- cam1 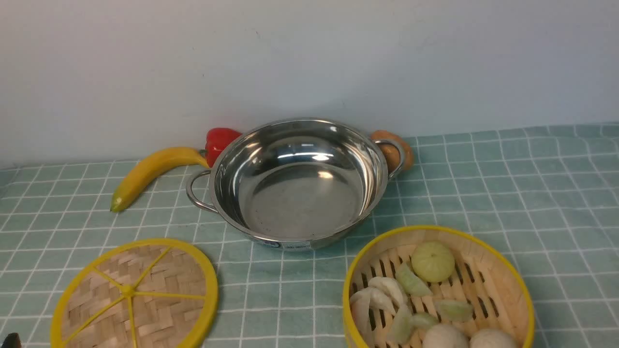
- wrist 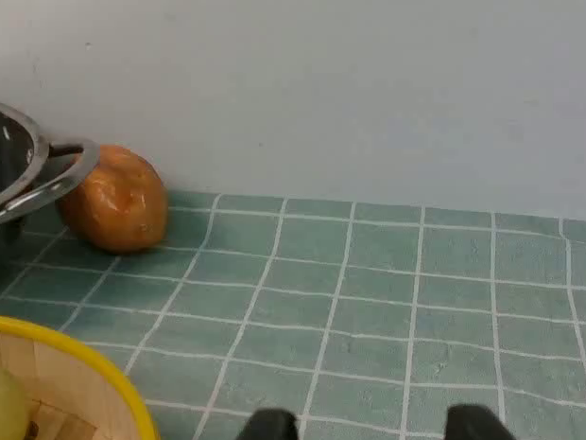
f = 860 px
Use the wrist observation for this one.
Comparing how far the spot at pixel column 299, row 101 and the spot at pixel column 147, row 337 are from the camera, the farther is the spot at pixel column 299, row 101.
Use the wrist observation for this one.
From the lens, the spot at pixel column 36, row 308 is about 20.0 in away.
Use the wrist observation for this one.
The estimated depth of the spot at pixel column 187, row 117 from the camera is 24.3 in.
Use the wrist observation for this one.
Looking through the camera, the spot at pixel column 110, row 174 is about 21.4 in away.
